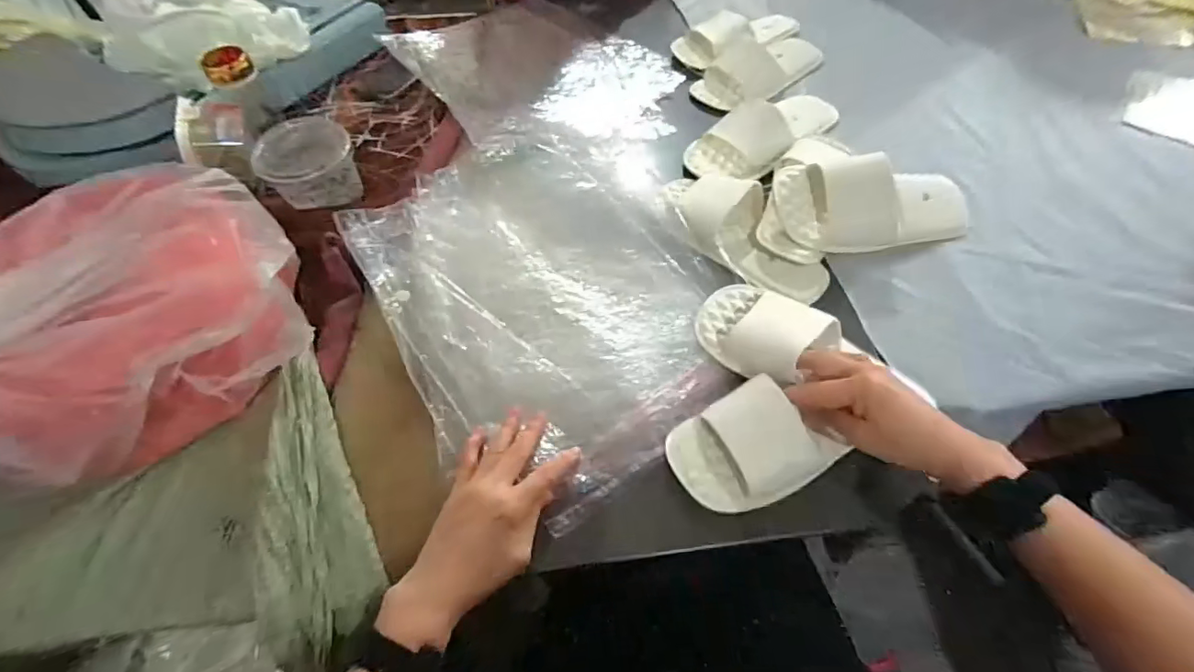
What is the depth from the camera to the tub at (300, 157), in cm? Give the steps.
Opposite edges: (250, 164), (356, 164)
Physical span across the view ≈ 13.5 cm
Span in the image = 356 - 250 = 106 px
Focal length ≈ 520 px
Depth = focal length · physical span / span in the image = 520 · 13.5 / 106 = 66.2 cm
